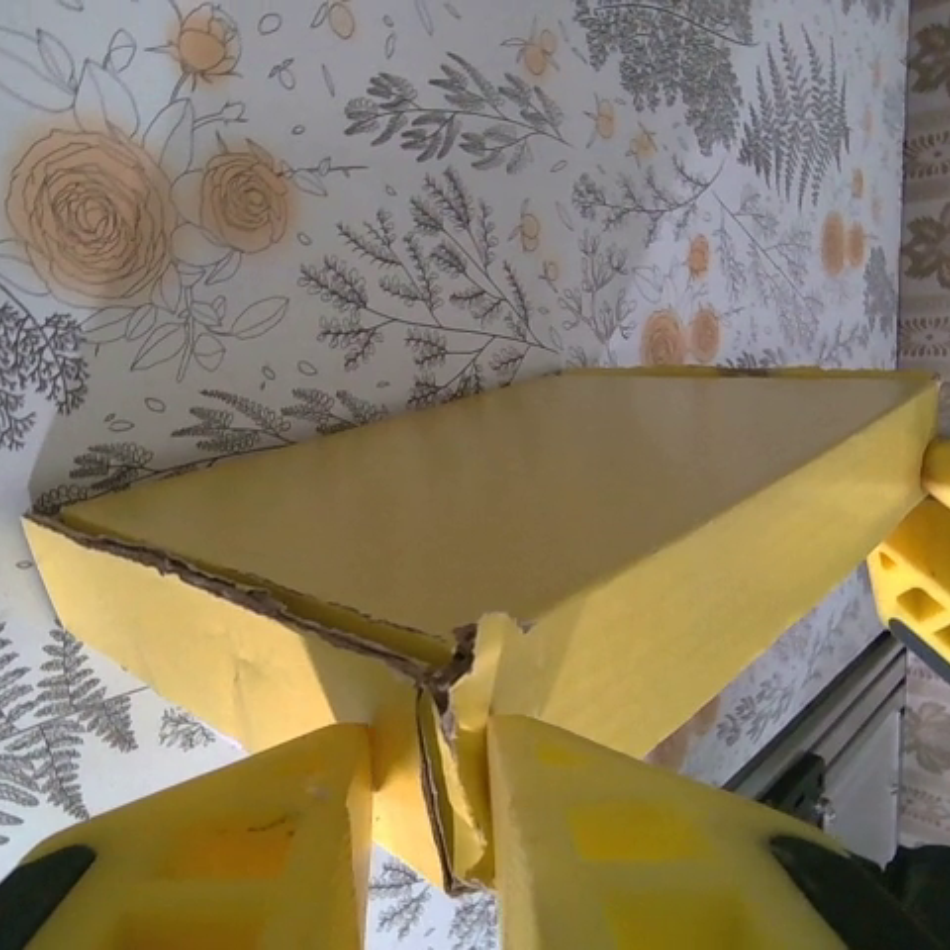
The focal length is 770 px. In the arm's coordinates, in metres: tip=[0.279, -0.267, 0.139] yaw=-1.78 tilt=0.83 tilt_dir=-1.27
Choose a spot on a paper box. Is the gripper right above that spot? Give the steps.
Paper box: pixel (572, 549)
Spot straight below the gripper: (427, 757)
Gap right in the image ≈ 0.032 m
Gap up in the image ≈ 0.021 m
Image right, in the arm's axes = (cos(yaw), sin(yaw)) = (cos(-1.78), sin(-1.78)) = (-0.208, -0.978)
Image up, in the arm's axes = (-sin(yaw), cos(yaw)) = (0.978, -0.208)
Move = gap right · image right + gap up · image up = 0.032 · (-0.208, -0.978) + 0.021 · (0.978, -0.208) = (0.014, -0.036) m
Goal = tip + move = (0.279, -0.267) + (0.014, -0.036) = (0.293, -0.303) m
Distance to move = √(0.014² + (-0.036)²) = 0.039 m
Lined up (within 0.02 m)? 0.039 ≥ 0.02, so no
